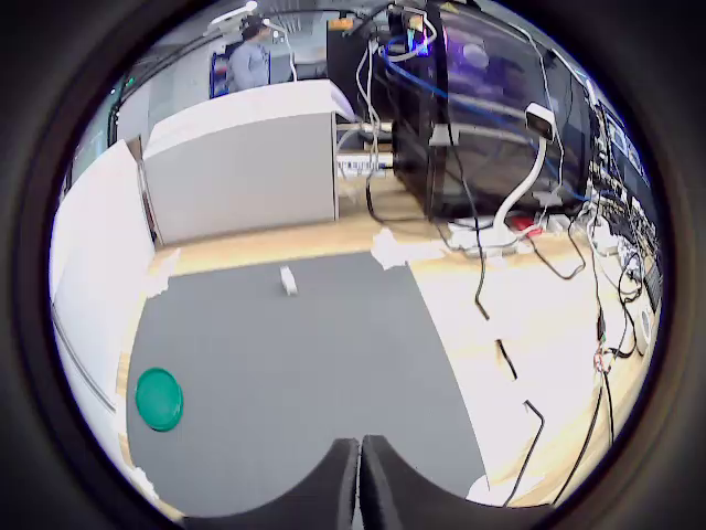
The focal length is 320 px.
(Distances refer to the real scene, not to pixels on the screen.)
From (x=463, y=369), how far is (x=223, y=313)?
0.279m

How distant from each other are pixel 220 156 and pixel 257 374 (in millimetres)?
316

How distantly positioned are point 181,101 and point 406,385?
4.938m

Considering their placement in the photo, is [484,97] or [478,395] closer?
[478,395]

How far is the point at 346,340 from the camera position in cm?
31.6

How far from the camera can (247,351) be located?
0.994 feet

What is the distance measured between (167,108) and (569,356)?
507.8cm

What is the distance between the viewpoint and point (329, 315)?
344 millimetres

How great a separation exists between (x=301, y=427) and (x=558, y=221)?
1.968ft

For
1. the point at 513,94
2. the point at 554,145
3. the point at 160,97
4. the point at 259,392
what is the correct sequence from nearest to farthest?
the point at 259,392 < the point at 513,94 < the point at 554,145 < the point at 160,97

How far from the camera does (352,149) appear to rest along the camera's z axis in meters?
0.797

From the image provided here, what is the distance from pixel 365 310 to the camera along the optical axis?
0.348 m

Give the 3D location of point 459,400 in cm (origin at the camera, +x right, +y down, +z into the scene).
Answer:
(9.6, 11.8, 25.3)

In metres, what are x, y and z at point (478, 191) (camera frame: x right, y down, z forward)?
(0.201, -0.136, 0.465)

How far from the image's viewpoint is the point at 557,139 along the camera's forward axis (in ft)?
1.320

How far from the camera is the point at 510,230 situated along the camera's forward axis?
0.475 meters

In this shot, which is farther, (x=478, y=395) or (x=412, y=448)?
(x=478, y=395)

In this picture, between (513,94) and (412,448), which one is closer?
(412,448)

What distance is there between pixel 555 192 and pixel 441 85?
34.5cm

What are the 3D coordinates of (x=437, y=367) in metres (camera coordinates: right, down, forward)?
(0.079, 0.091, 0.286)

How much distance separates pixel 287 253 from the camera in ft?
1.428

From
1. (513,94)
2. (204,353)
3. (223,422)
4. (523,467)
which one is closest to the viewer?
(523,467)

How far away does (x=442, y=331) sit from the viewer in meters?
0.320
